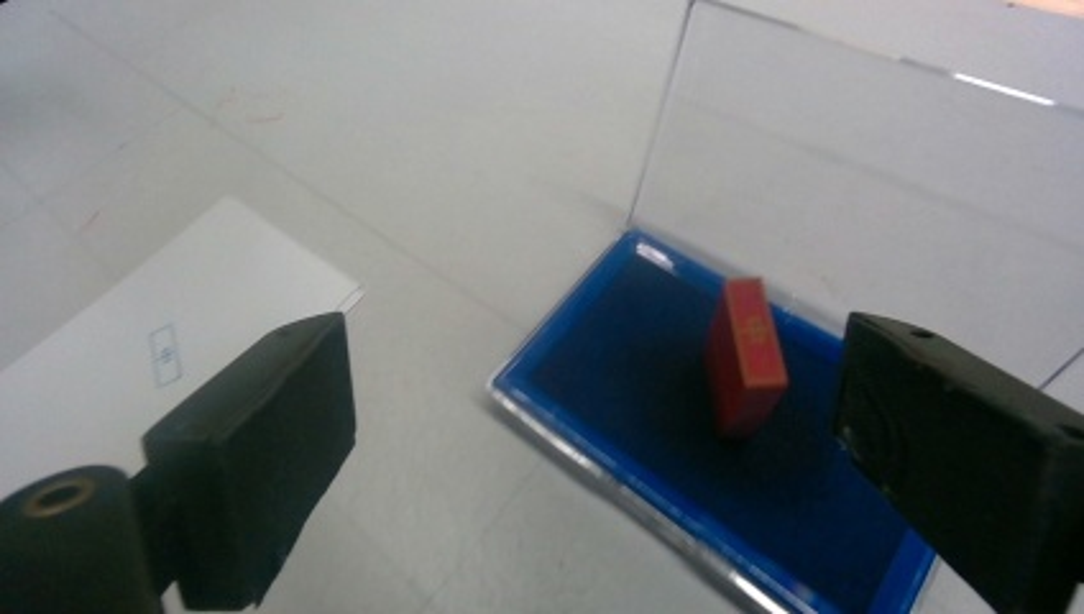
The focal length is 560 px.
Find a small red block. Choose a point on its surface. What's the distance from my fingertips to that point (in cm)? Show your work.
Where the fingertips would meet: pixel (584, 338), depth ≈ 11.2 cm
Small red block: pixel (747, 369), depth ≈ 13.8 cm
Forward = object depth − fingertip depth = 13.8 − 11.2 = 2.6 cm
Right of the fingertips ≈ 4.3 cm
Down from the fingertips ≈ 0.9 cm
Total distance = √(forward² + right² + down²) = √(2.6² + 4.3² + 0.9²) = 5.1 cm
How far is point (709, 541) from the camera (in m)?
0.158
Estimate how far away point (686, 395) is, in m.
0.181
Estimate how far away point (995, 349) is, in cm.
19.3
